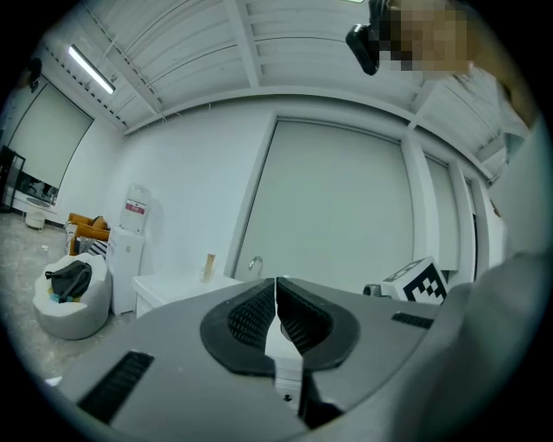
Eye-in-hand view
Input: How far does pixel (330, 234) sit from pixel (301, 149)?
1. 85.4 cm
2. 124.1 cm
Output: 1
Input: How far does pixel (262, 151) sit from pixel (217, 147)?
1. 46.6 cm
2. 22.9 cm
3. 94.9 cm
Output: 1
Input: How far does pixel (289, 183) sit from pixel (308, 101)?
1. 222.3 cm
2. 106.4 cm
3. 73.6 cm
4. 153.8 cm
Output: 2
Input: Estimate depth: pixel (298, 254).
1. 93.9 cm
2. 51.4 cm
Output: 1
